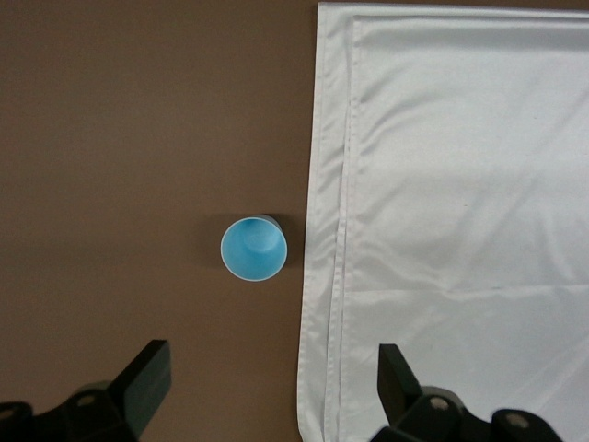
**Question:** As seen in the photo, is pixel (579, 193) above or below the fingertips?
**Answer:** above

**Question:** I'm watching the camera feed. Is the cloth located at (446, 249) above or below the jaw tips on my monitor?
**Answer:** above

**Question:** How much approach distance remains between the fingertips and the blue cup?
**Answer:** 33.2 cm

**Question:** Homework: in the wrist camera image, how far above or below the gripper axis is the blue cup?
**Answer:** up: 1.0 cm

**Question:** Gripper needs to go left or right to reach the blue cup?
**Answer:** left

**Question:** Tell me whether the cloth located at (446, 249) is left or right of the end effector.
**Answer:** right

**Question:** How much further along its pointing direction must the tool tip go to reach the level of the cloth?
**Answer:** 33.3 cm

